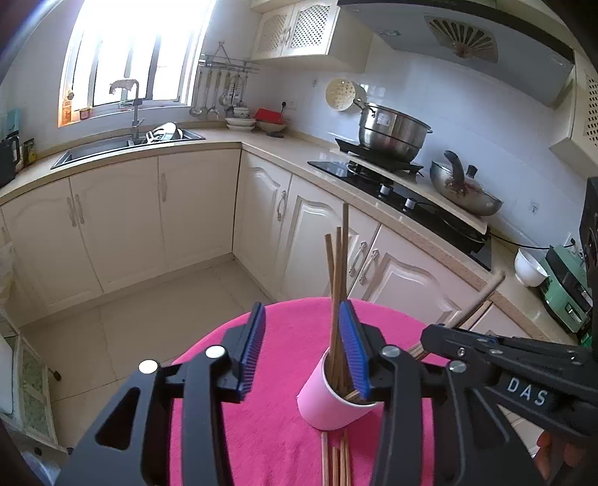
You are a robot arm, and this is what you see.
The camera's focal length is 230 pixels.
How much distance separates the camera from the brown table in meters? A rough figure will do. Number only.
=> Brown table not visible.
Work out whether point (221,272) or the wok is the more distant one.
=> point (221,272)
Let me know the depth of the steel pot at (392,131). [meters] A rough figure will do. Number only.
=> 0.70
Compute the depth of the pink cup in camera coordinates. [meters] A rough figure will do. Number only.
=> 0.18
